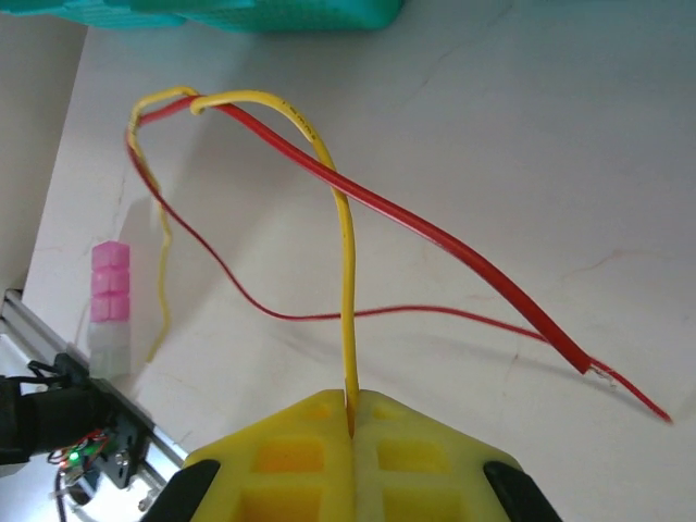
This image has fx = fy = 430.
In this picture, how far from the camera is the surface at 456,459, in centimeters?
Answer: About 6.5 cm
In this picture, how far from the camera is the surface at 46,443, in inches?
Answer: About 16.1 in
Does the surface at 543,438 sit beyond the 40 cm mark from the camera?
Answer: No
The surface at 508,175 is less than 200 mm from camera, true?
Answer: No
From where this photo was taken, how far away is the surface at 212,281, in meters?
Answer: About 0.392 m
